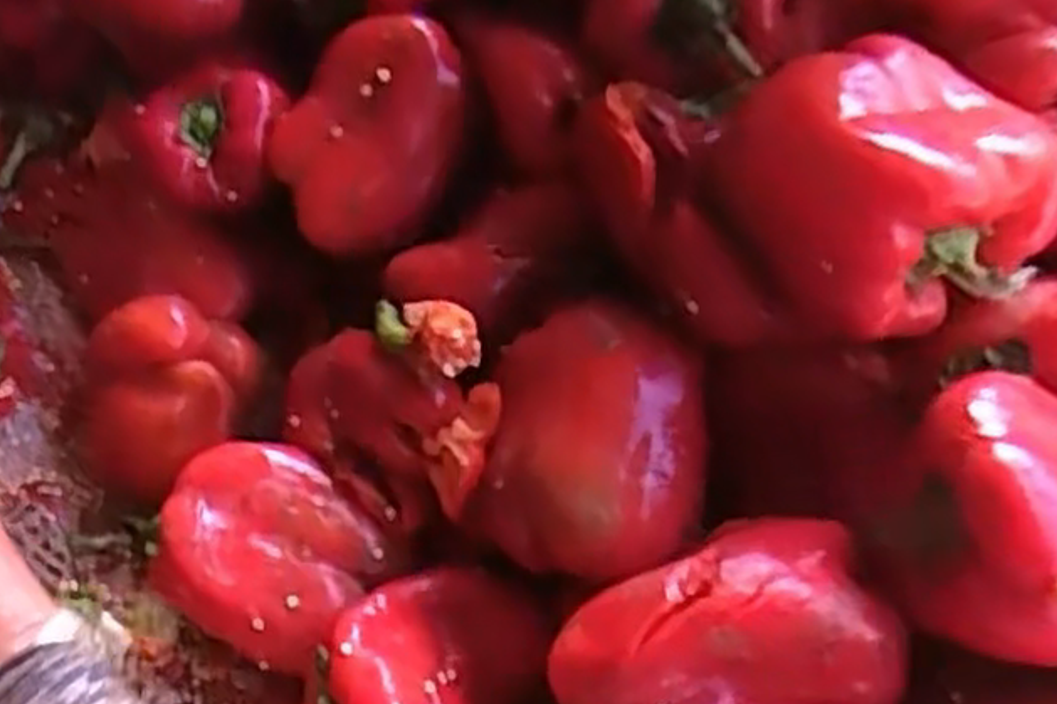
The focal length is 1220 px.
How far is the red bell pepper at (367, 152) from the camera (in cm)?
54.2
